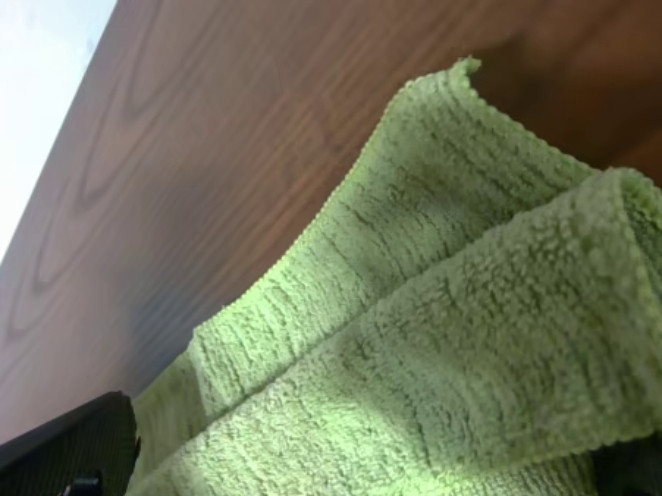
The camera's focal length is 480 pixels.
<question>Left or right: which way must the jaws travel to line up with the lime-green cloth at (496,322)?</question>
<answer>right</answer>
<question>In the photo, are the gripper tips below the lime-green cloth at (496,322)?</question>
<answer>yes</answer>
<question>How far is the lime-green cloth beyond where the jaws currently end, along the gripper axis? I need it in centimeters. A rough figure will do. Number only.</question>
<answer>1</answer>
